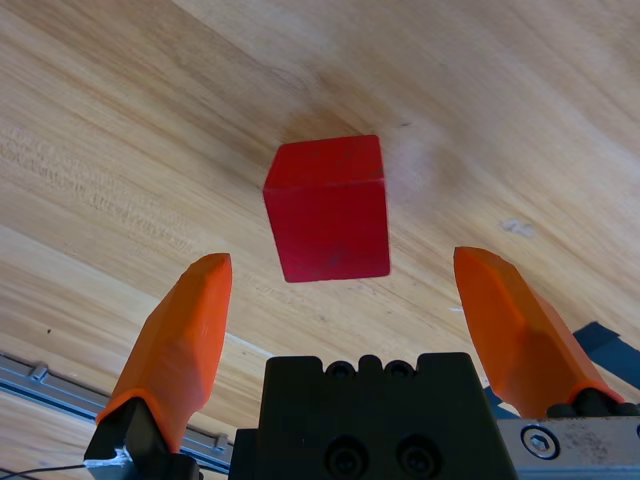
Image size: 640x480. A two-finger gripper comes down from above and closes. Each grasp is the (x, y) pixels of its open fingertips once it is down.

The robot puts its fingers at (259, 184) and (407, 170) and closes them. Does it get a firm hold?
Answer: Yes

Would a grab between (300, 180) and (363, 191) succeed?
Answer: No

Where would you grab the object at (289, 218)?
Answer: [[258, 200], [412, 187]]

